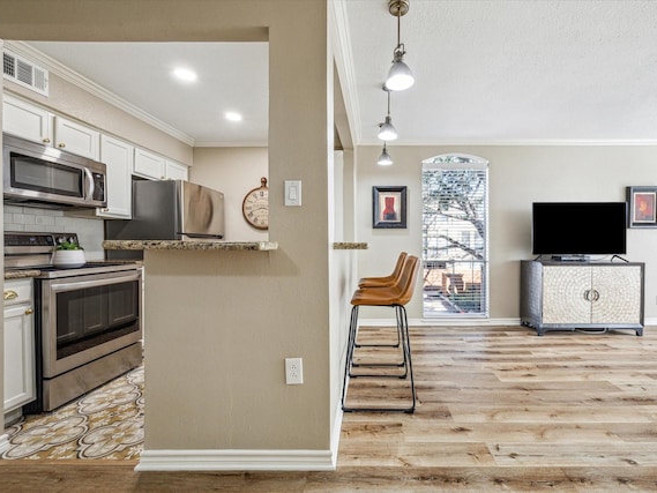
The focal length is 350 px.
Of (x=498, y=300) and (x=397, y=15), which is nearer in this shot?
(x=397, y=15)

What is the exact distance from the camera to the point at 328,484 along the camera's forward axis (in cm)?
156

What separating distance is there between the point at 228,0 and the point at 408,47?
1252 millimetres

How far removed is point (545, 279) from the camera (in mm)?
3974

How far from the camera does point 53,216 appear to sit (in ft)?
9.70

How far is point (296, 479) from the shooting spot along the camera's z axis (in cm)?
160

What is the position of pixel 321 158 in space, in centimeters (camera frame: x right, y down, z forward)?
(-3, -40, 163)

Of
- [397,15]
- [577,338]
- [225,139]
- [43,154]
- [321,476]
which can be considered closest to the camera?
[321,476]

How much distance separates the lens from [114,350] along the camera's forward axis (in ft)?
9.00

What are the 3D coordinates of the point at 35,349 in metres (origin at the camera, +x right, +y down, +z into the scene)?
(-1.77, 0.62, 2.17)

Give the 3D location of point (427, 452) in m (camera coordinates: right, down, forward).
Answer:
(0.51, 1.05, 1.79)

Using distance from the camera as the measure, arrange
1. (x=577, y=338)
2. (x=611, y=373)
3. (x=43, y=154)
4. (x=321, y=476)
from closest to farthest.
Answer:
(x=321, y=476)
(x=43, y=154)
(x=611, y=373)
(x=577, y=338)

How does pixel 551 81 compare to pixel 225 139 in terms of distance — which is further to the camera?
pixel 225 139

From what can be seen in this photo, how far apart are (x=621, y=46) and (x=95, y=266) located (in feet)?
13.3

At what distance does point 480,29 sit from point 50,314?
3.16 metres

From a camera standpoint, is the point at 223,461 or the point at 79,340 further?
the point at 79,340

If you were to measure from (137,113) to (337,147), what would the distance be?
81.6 inches

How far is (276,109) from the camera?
5.37 ft

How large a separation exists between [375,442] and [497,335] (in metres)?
2.70

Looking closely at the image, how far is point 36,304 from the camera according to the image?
2175mm

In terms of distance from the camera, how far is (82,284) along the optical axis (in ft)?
7.95

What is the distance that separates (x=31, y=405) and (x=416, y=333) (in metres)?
3.43

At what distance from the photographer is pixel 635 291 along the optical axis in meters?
3.97
